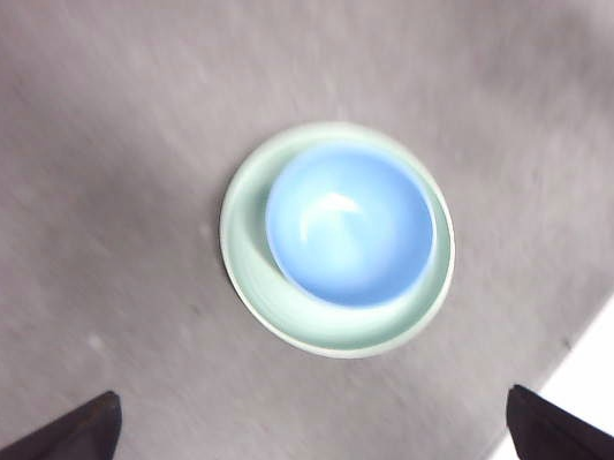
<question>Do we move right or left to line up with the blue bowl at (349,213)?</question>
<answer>right</answer>
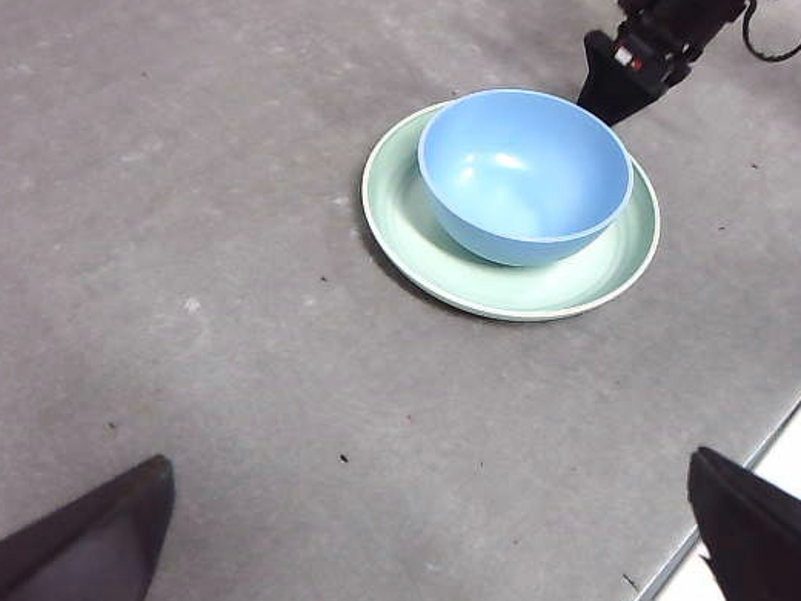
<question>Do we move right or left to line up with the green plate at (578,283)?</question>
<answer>right</answer>
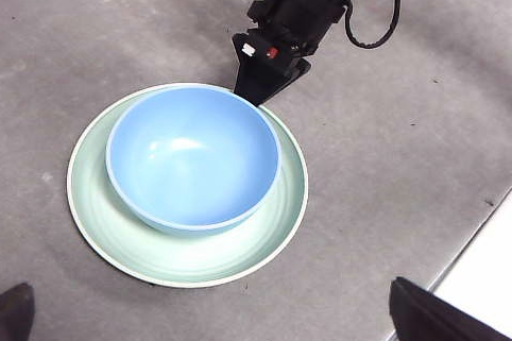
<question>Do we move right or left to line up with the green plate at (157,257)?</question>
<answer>left</answer>
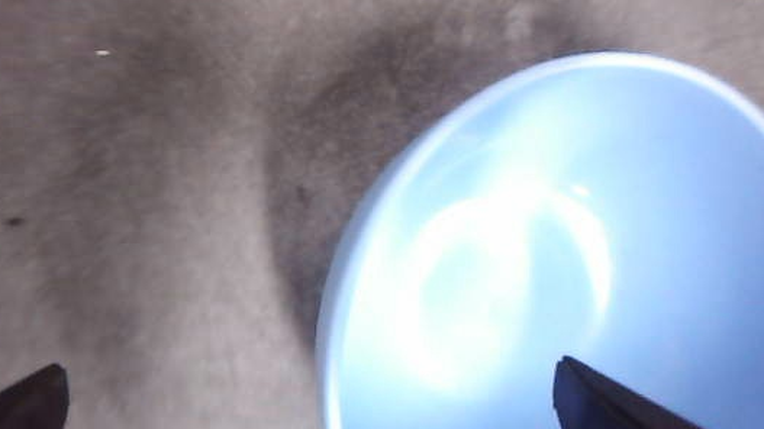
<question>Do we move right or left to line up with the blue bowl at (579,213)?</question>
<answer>right</answer>
